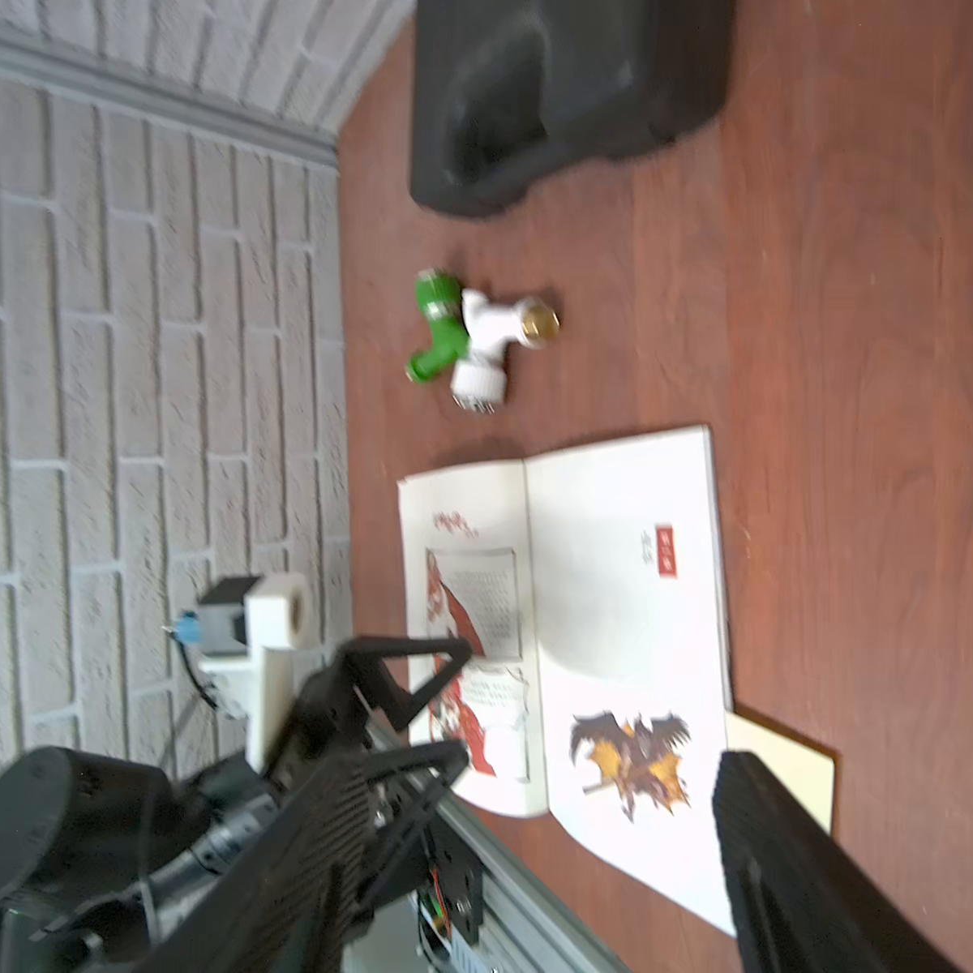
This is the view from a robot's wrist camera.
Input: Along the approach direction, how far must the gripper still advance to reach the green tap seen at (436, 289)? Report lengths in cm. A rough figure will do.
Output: Roughly 40 centimeters
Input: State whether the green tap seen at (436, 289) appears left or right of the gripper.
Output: Left
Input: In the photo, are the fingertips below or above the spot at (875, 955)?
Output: Above
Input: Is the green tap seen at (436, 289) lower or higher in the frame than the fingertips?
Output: Higher
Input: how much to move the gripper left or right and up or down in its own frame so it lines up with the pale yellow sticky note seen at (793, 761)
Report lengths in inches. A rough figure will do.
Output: 4 inches right, 5 inches down
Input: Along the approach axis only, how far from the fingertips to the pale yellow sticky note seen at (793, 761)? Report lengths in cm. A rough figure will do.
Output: Roughly 11 centimeters
